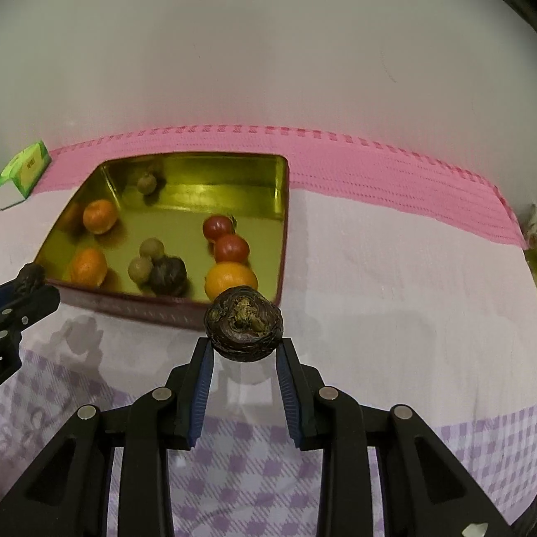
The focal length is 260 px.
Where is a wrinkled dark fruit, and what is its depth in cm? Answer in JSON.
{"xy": [242, 323], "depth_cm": 11.2}
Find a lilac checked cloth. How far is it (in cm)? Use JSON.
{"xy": [244, 480], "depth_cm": 14.1}
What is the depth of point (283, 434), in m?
0.158
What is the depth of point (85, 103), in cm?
33.4
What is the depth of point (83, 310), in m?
0.214
